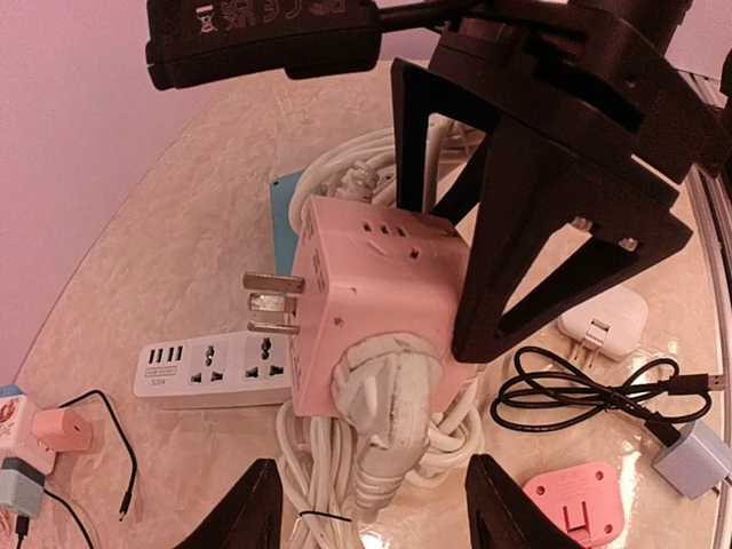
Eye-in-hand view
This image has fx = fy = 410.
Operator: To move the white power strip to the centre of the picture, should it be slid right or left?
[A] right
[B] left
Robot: [A] right
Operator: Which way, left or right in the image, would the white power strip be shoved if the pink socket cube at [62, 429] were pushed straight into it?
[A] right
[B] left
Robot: [A] right
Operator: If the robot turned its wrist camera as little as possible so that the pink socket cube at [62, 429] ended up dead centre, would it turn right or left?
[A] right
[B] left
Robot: [B] left
